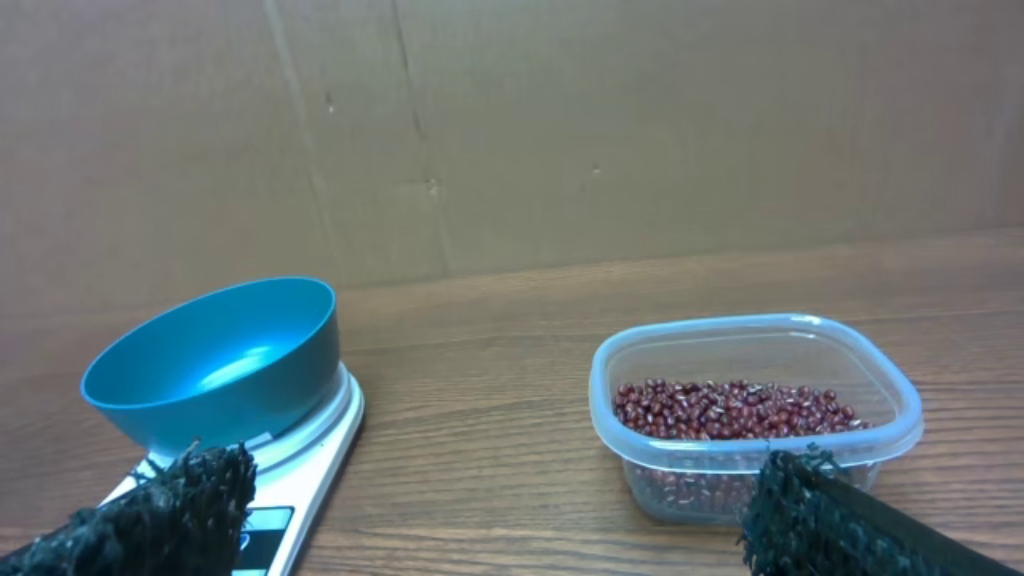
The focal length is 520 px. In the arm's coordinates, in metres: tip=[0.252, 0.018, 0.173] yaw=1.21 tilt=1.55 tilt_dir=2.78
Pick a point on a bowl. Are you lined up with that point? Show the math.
Bowl: at (253, 352)
Spot straight below the gripper: below the image
Error right in the image ≈ -0.240 m
Error up in the image ≈ 0.302 m
Image right, in the arm's axes = (cos(yaw), sin(yaw)) = (cos(1.21), sin(1.21)) = (0.353, 0.936)
Image up, in the arm's axes = (-sin(yaw), cos(yaw)) = (-0.936, 0.353)
Move = error right × image right + error up × image up = -0.240 × (0.353, 0.936) + 0.302 × (-0.936, 0.353) = (-0.367, -0.118) m
Target = tip + move = (0.252, 0.018) + (-0.367, -0.118) = (-0.115, -0.100) m
Distance to move = √((-0.367)² + (-0.118)²) = 0.386 m
Lined up (within 0.02 m)? 0.386 ≥ 0.02, so no
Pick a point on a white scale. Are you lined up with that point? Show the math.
White scale: at (300, 456)
Spot straight below the gripper: below the image
Error right in the image ≈ -0.168 m
Error up in the image ≈ 0.195 m
Image right, in the arm's axes = (cos(yaw), sin(yaw)) = (cos(1.21), sin(1.21)) = (0.353, 0.936)
Image up, in the arm's axes = (-sin(yaw), cos(yaw)) = (-0.936, 0.353)
Move = error right × image right + error up × image up = -0.168 × (0.353, 0.936) + 0.195 × (-0.936, 0.353) = (-0.242, -0.088) m
Target = tip + move = (0.252, 0.018) + (-0.242, -0.088) = (0.010, -0.070) m
Distance to move = √((-0.242)² + (-0.088)²) = 0.258 m
Lined up (within 0.02 m)? 0.258 ≥ 0.02, so no
